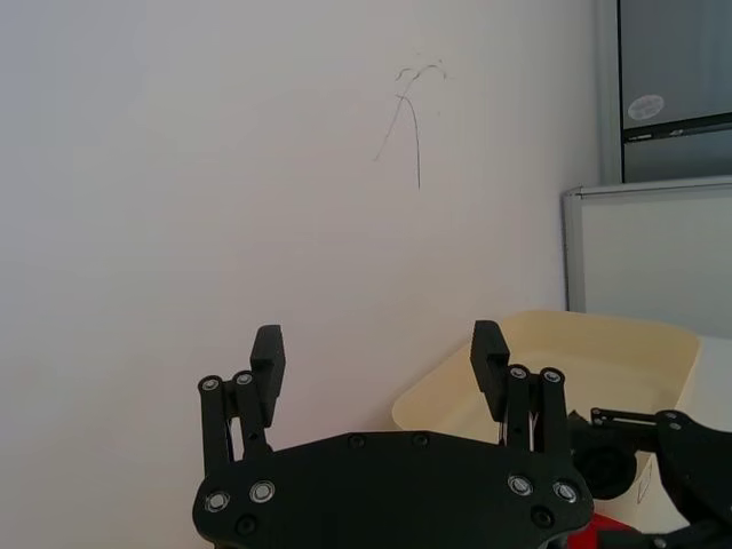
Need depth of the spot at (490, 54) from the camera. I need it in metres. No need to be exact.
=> 0.67
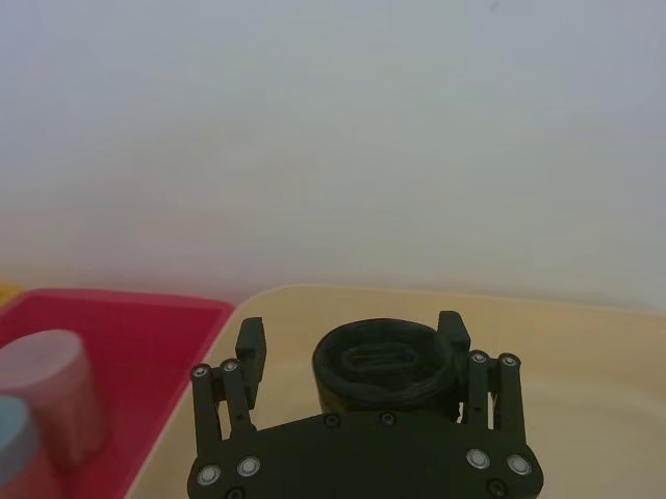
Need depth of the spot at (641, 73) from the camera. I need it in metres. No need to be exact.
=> 0.24
